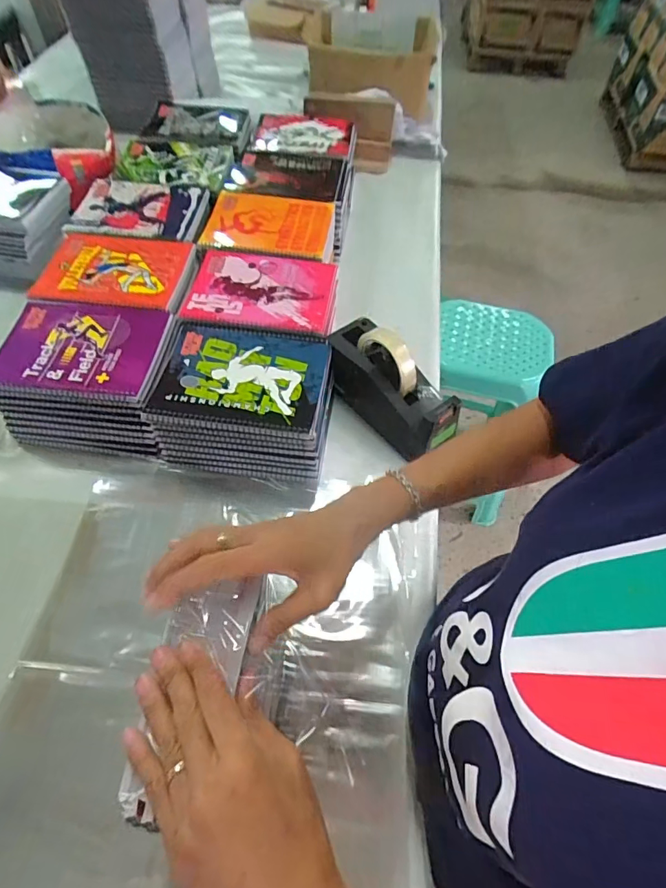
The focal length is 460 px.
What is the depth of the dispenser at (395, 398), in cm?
61.9
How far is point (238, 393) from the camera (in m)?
0.560
